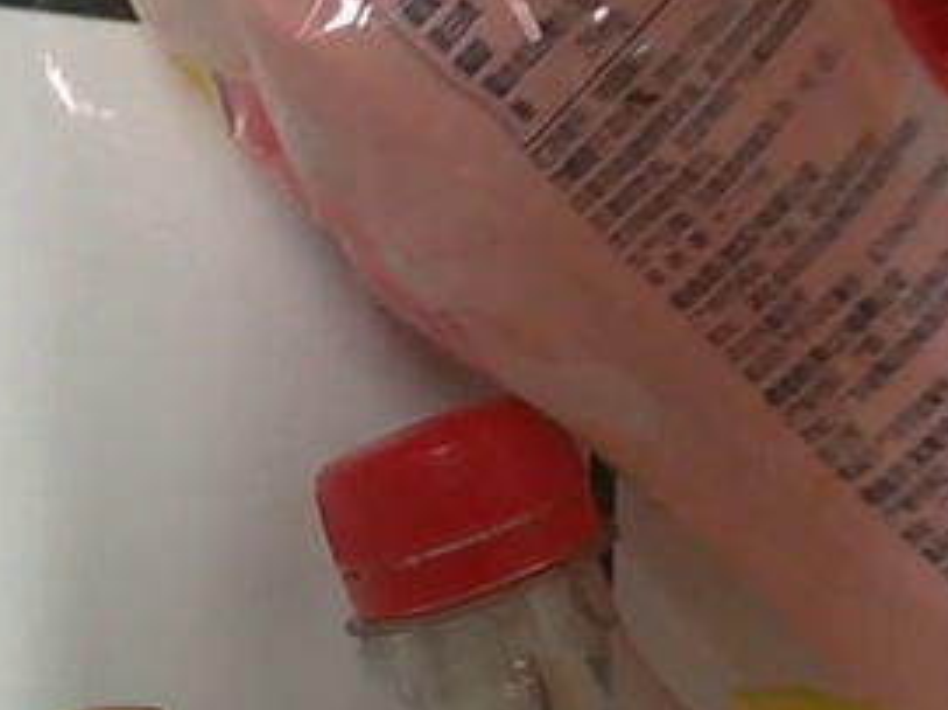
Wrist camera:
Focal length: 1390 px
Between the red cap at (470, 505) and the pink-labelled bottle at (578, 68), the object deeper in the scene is the red cap.
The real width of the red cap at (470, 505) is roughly 0.7 in.
